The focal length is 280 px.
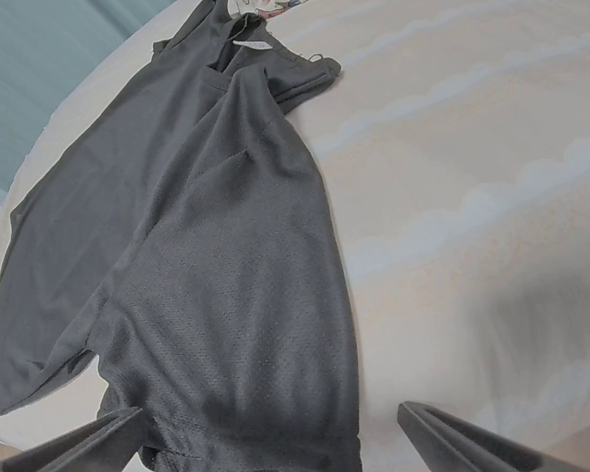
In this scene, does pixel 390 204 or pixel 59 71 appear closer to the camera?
pixel 390 204

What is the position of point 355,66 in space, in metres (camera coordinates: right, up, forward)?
(0.044, 0.120, 0.183)

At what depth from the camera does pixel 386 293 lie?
105mm

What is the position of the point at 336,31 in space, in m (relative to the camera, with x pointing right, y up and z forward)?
(0.039, 0.177, 0.217)

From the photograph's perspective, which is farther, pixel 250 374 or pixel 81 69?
pixel 81 69

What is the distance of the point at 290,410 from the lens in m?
0.09

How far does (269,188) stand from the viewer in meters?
0.15

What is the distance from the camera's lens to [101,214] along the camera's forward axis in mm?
231

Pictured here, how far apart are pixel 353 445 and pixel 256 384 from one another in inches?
1.75

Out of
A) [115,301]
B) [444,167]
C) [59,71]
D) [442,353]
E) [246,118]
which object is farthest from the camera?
[59,71]

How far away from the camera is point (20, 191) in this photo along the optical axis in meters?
0.61

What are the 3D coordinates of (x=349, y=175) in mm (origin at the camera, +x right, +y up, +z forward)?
(27, 30, 137)

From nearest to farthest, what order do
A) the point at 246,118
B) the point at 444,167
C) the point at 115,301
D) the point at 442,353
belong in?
1. the point at 442,353
2. the point at 444,167
3. the point at 115,301
4. the point at 246,118

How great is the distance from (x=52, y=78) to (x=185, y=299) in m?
2.03

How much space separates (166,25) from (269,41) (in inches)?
24.21

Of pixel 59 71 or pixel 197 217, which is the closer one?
pixel 197 217

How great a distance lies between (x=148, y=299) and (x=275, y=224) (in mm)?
78

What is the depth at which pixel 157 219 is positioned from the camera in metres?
0.16

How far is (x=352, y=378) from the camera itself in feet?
0.31

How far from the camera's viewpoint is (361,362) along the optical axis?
96 mm

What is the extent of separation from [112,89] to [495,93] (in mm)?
663

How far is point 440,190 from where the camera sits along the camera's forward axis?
0.379 feet
